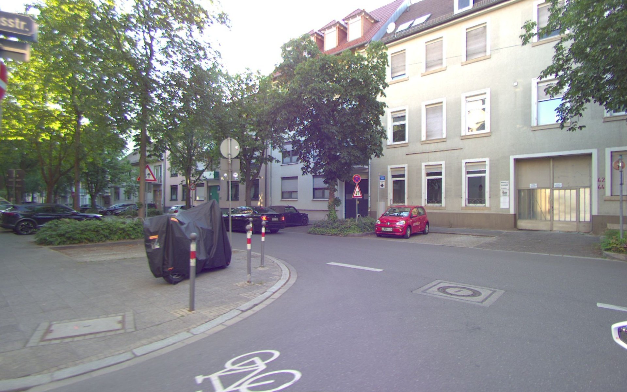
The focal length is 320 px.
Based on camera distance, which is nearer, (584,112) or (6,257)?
(6,257)

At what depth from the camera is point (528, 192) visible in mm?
17051

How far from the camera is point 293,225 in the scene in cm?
2054

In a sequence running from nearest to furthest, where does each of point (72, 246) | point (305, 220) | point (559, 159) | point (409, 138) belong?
point (72, 246), point (559, 159), point (409, 138), point (305, 220)

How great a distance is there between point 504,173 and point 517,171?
2.63 ft

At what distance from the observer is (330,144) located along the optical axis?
15.8 m

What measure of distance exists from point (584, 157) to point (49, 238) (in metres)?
22.7

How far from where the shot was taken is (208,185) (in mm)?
36750

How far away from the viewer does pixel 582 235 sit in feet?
45.1

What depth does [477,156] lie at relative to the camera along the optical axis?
59.4ft

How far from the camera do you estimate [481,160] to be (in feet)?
59.4

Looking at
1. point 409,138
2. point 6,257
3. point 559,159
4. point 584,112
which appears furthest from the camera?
point 409,138

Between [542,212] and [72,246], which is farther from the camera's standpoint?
[542,212]

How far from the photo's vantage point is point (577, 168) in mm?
15736

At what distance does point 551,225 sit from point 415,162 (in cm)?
783

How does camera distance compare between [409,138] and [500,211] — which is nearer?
[500,211]

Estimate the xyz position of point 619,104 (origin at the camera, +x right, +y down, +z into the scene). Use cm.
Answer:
(916, -273, 970)

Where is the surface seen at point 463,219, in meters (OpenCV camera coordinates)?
(8.49, 1.16, 18.54)

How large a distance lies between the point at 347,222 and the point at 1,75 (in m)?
13.8

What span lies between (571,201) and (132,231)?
20021mm

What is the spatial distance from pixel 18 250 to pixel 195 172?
23.8 metres

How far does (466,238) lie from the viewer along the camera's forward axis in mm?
13621

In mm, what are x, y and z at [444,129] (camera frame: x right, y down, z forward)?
(7727, -3953, 19300)
